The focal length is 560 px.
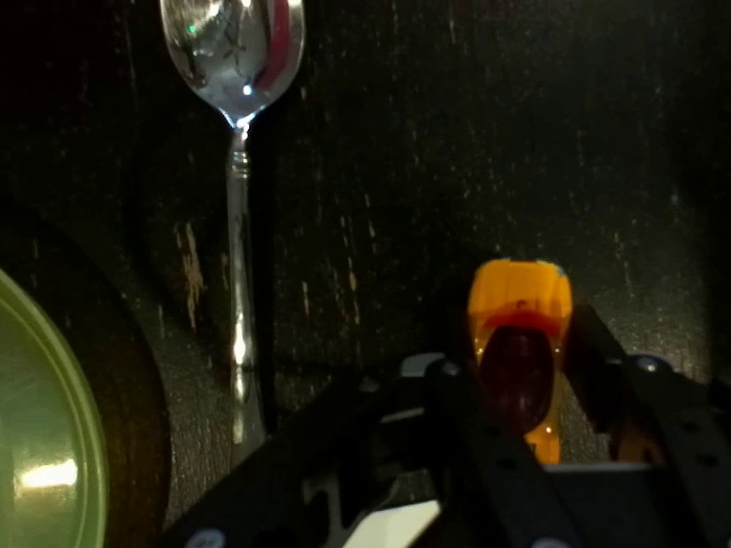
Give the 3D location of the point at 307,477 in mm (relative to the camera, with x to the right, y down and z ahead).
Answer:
(-10, 34, 94)

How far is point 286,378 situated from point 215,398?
0.077 feet

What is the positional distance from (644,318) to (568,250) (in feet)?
0.113

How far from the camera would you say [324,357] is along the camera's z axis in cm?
18.3

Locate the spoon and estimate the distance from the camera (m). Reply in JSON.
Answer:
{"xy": [239, 228], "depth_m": 0.179}

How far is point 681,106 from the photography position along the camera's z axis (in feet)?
0.592

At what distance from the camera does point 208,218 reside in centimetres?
18.5

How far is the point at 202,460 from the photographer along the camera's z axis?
0.605 feet

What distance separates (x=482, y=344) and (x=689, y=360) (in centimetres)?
7.7

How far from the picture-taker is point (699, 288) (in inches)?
7.06

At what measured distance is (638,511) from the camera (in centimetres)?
8.3

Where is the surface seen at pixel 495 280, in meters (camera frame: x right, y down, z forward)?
(0.037, 0.002, 0.158)

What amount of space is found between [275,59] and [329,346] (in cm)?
9.0

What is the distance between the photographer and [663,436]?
0.090m

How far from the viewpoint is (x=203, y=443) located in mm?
185
